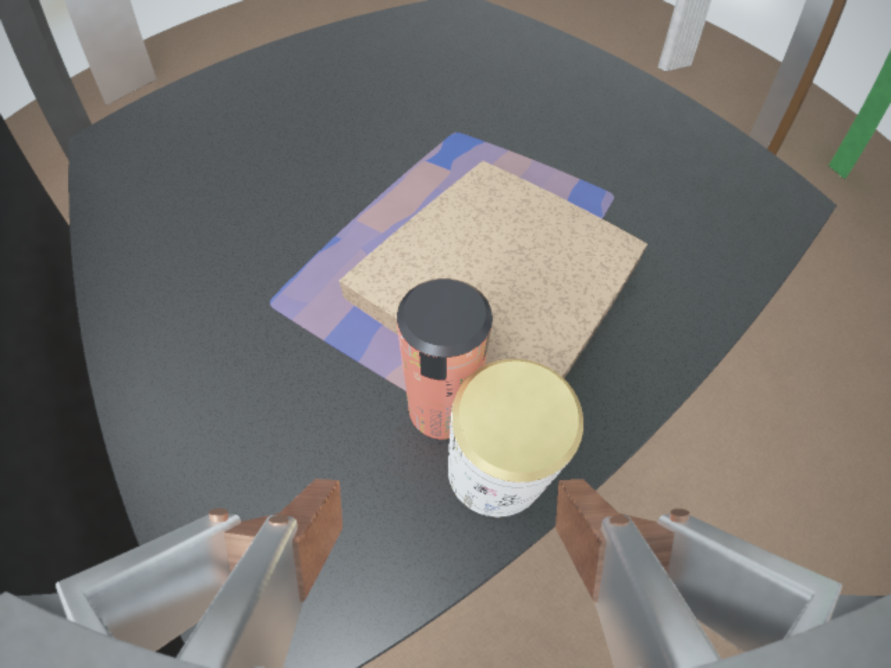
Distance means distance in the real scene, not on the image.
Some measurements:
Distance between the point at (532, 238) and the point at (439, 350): 9.1 inches
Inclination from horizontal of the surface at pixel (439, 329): 0°
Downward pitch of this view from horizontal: 57°
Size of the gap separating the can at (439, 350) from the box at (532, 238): 0.2 inches
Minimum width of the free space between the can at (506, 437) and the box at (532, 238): 0.4 inches
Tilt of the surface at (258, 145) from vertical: 90°
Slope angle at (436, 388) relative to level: 90°
